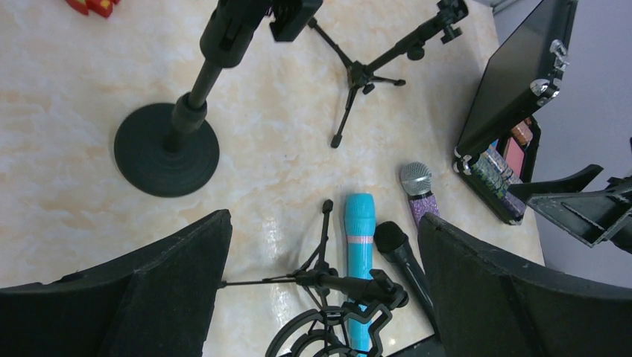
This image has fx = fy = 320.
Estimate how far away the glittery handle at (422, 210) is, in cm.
51.7
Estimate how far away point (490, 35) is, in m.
0.815
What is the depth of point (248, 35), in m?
0.158
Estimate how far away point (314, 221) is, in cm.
45.9
